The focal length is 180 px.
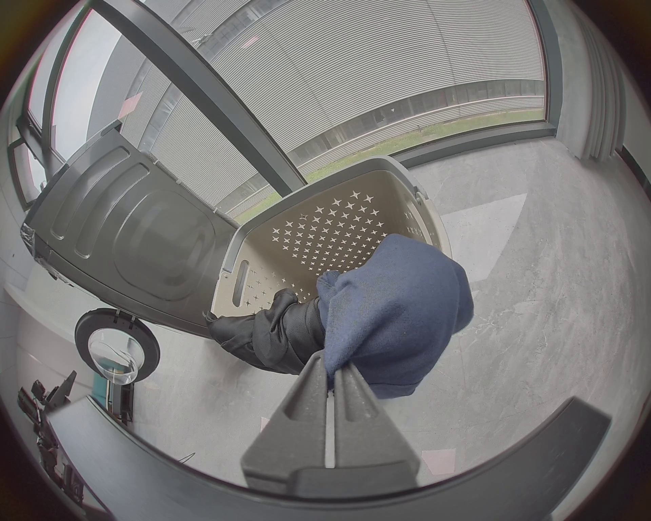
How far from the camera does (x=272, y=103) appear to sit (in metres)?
0.548

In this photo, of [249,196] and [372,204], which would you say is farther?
[249,196]

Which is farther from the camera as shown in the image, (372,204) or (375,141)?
(375,141)

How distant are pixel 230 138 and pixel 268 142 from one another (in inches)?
7.01

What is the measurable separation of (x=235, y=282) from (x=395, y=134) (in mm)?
844

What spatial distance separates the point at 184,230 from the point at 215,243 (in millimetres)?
108

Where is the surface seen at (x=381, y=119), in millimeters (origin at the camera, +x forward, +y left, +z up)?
(604, -235, 592)

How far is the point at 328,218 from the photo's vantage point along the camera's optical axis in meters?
0.377

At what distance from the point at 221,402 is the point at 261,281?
0.689 meters

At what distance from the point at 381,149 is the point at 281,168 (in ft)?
1.542

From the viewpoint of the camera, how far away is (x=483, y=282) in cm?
36.8

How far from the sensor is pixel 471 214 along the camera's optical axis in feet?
1.535

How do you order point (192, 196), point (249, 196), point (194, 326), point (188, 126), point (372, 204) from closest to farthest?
point (372, 204), point (194, 326), point (192, 196), point (188, 126), point (249, 196)

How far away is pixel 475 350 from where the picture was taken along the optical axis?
30.9 centimetres

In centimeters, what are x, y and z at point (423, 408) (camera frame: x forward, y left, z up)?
(30.2, -22.9, -35.1)

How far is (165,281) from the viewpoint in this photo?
349mm

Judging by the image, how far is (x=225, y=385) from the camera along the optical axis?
0.618 meters

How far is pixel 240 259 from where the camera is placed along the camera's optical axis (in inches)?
14.77

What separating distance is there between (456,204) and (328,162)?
59.5 cm

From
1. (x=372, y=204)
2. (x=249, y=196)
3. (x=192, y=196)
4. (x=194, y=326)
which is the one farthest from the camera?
(x=249, y=196)

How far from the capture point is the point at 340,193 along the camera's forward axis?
324 millimetres

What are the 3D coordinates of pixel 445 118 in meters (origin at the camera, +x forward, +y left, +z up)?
(0.547, -0.524, 0.624)

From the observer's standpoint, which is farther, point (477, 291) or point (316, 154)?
point (316, 154)
